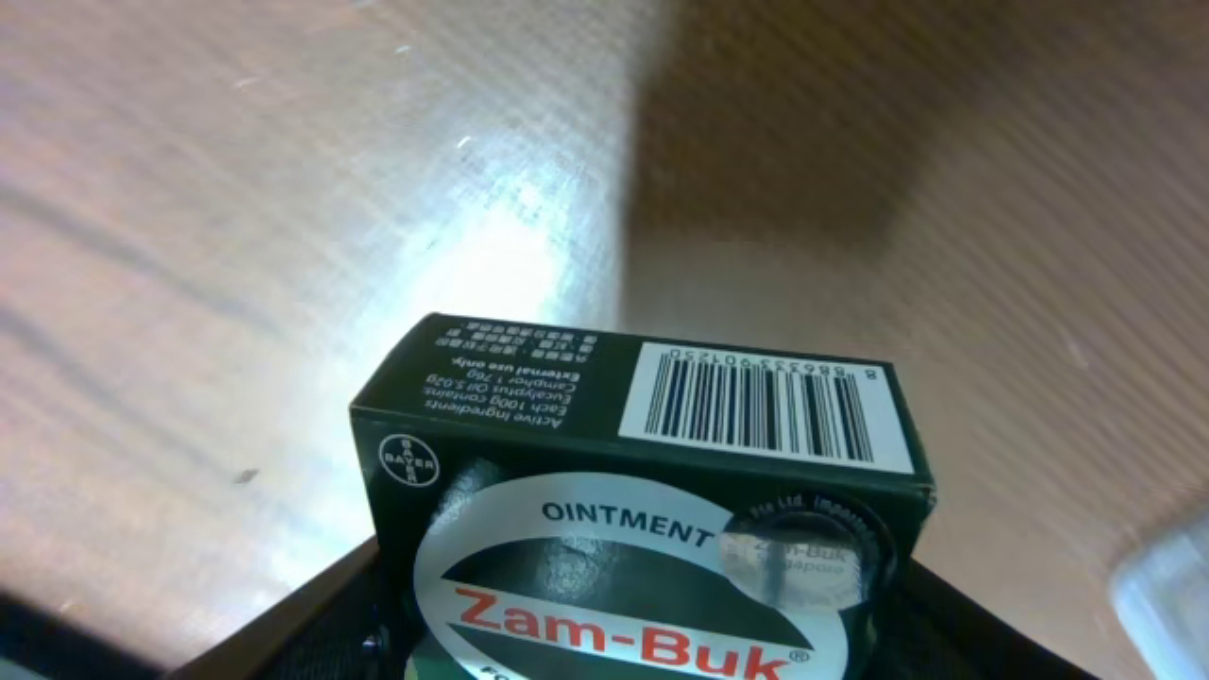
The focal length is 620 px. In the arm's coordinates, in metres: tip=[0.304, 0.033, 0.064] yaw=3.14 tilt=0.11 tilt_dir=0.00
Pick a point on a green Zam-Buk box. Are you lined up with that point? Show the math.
Green Zam-Buk box: at (652, 499)
Going straight down, the gripper lands at: (602, 557)
Error right in the picture: about 0.007 m
Error up in the picture: about 0.030 m
Picture right, in the arm's axes = (cos(yaw), sin(yaw)) = (cos(3.14), sin(3.14)) = (-1.000, 0.002)
Picture up, in the arm's axes = (-sin(yaw), cos(yaw)) = (-0.002, -1.000)
Move = error right * picture right + error up * picture up = 0.007 * (-1.000, 0.002) + 0.030 * (-0.002, -1.000) = (-0.007, -0.030) m
New position = tip + move = (0.304, 0.033) + (-0.007, -0.030) = (0.297, 0.003) m
Distance to move = sqrt((-0.007)^2 + (-0.030)^2) = 0.031 m
Lined up (within 0.02 m)? 0.031 >= 0.02, so no
